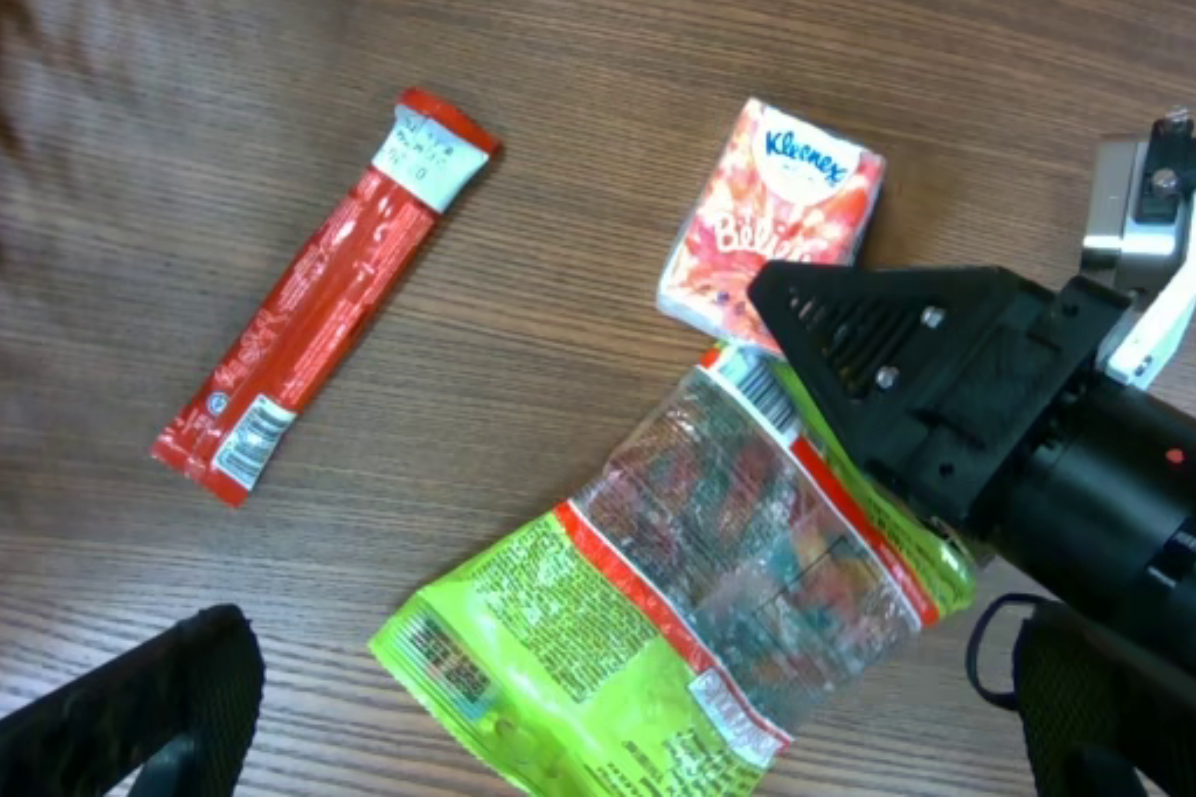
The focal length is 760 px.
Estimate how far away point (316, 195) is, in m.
0.25
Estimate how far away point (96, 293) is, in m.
0.25
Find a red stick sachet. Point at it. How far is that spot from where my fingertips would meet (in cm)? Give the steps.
Where the fingertips would meet: pixel (634, 646), depth ≈ 9.5 cm
Red stick sachet: pixel (216, 442), depth ≈ 25.2 cm
Ahead = object depth − fingertip depth = 25.2 − 9.5 = 15.7 cm
Right of the fingertips ≈ -14.1 cm
Down from the fingertips ≈ -1.2 cm
Straight-line distance = √(ahead² + right² + down²) = √(15.7² + (-14.1)² + (-1.2)²) = 21.1 cm
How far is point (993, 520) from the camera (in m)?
0.19
